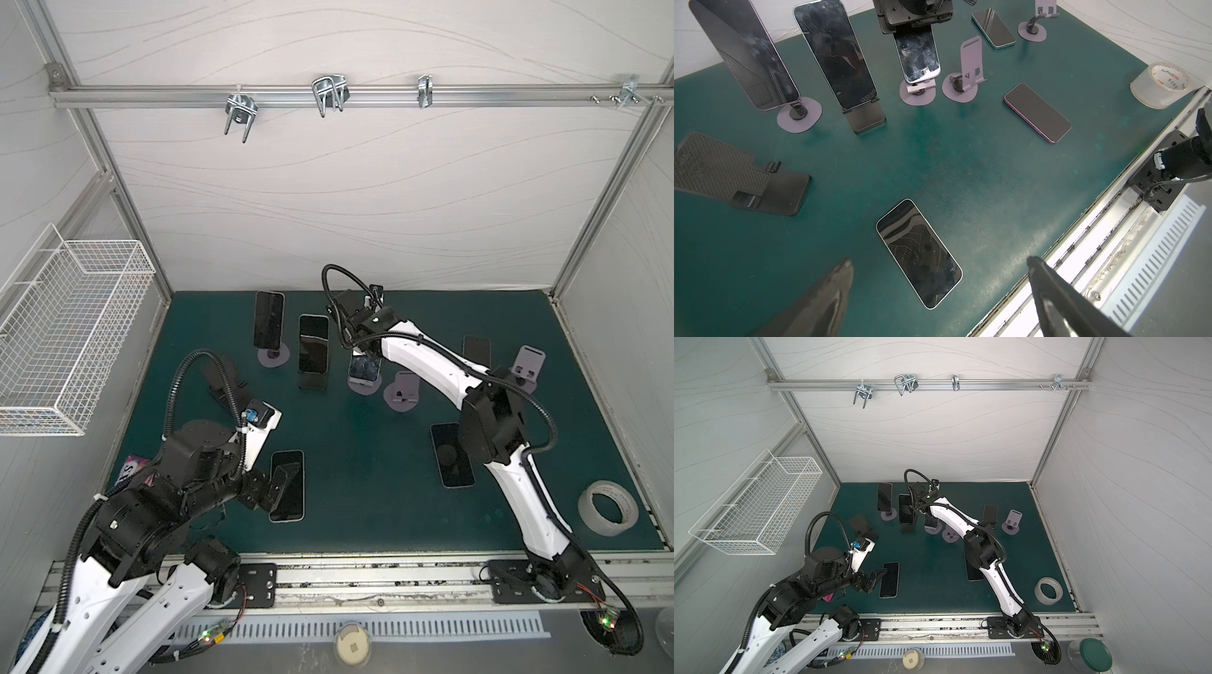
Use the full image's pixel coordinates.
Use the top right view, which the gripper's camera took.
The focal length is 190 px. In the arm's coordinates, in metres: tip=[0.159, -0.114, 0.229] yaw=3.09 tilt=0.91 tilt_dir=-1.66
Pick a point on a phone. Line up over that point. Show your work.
Phone: at (920, 57)
Spot straight below the gripper: (931, 262)
Gap right in the picture: about -0.022 m
Gap up in the picture: about 0.311 m
Picture right, in the arm's axes = (cos(yaw), sin(yaw)) = (cos(3.09), sin(3.09)) = (-0.999, 0.052)
Picture up, in the arm's axes = (-sin(yaw), cos(yaw)) = (-0.052, -0.999)
Move = gap right * picture right + gap up * picture up = -0.022 * (-0.999, 0.052) + 0.311 * (-0.052, -0.999) = (0.006, -0.312) m
Target = tip + move = (0.159, -0.114) + (0.006, -0.312) = (0.165, -0.426) m
Length of the move = sqrt(0.006^2 + (-0.312)^2) = 0.312 m
Lined up before the move (within 0.02 m)? 0.312 >= 0.02, so no
